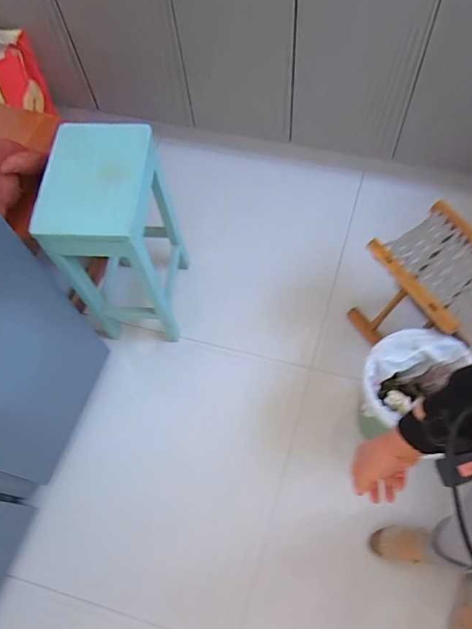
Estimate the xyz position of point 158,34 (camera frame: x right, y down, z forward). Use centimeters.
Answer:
(-24.9, -87.4, 167.0)

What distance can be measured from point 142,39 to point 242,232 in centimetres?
69.1

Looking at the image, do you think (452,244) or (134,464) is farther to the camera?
(134,464)

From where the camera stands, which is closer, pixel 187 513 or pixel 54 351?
pixel 187 513

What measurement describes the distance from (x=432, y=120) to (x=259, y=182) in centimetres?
63.1

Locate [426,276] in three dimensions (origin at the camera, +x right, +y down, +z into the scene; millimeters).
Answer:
(471, -70, 1035)

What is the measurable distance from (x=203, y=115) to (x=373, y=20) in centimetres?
69.9

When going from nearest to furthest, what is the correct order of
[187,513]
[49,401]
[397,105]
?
1. [187,513]
2. [49,401]
3. [397,105]

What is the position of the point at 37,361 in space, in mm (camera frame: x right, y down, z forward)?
(-657, 185, 1384)

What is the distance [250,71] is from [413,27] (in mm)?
537

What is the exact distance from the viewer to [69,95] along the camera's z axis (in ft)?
6.358

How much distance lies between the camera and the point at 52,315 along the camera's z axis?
4.576ft

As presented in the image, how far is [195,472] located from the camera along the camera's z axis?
1.340 meters

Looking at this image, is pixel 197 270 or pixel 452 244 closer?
pixel 452 244

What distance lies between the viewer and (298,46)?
1.534 metres

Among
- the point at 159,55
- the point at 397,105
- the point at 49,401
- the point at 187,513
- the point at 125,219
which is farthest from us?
the point at 159,55

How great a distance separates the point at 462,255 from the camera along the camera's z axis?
1.058m

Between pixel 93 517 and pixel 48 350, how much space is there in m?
0.574

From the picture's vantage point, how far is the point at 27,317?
1.350 meters

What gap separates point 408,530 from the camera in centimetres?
95.7

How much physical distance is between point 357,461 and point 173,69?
1659 millimetres

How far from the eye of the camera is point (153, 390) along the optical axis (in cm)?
142.1

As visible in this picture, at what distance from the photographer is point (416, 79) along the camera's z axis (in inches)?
57.98
